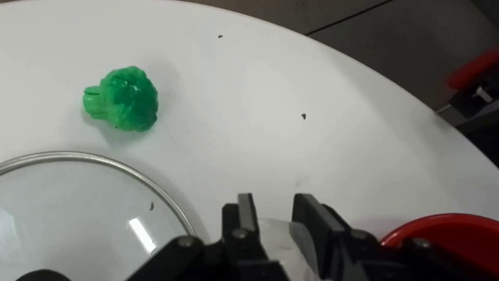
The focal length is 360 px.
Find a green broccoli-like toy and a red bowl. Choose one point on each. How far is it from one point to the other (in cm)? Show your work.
Green broccoli-like toy: pixel (119, 101), depth ≈ 27.4 cm
Red bowl: pixel (475, 237), depth ≈ 28.8 cm
Difference across the image ≈ 29.9 cm
Depth difference = 28.8 − 27.4 = 1.4 cm
Total distance = √(difference across the image² + depth difference²) = √(29.9² + 1.4²) = 29.9 cm
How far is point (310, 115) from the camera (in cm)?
33.1
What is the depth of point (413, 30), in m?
1.10
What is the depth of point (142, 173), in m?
0.32
